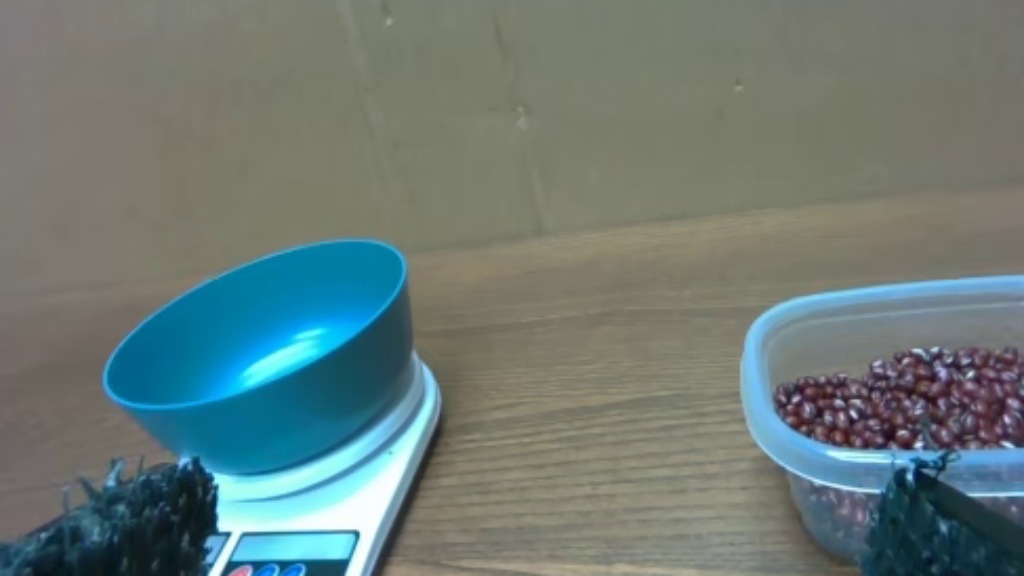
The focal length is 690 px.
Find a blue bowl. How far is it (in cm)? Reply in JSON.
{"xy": [211, 352], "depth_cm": 42.9}
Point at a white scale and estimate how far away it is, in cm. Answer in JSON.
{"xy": [310, 516], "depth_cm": 34.2}
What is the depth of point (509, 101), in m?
0.611
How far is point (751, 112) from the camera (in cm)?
57.3
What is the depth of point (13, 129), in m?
0.733
